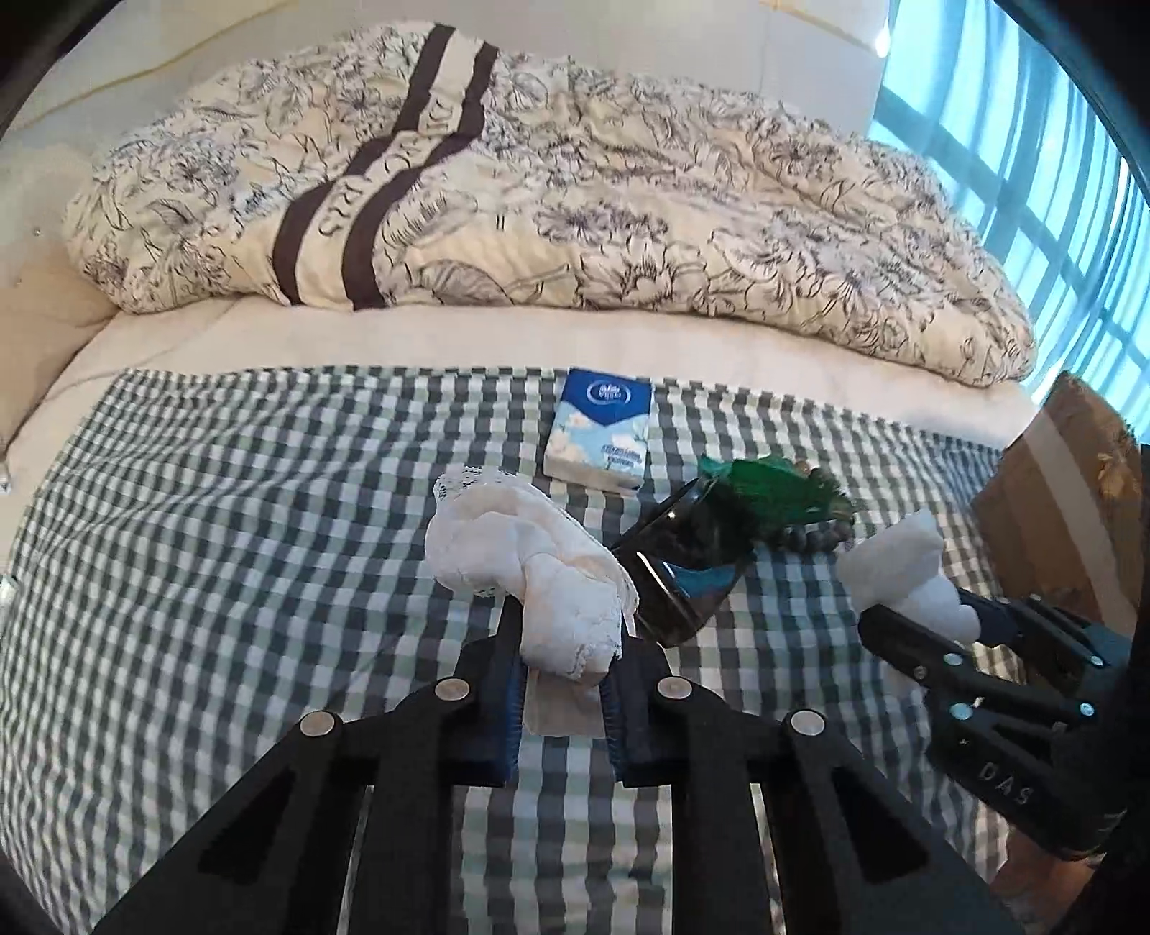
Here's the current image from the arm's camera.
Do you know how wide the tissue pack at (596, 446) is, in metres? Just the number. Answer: 0.05
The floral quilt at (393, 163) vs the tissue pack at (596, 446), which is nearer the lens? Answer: tissue pack
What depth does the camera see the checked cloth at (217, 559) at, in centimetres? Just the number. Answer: 19
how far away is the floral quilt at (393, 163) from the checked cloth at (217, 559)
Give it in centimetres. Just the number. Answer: 50
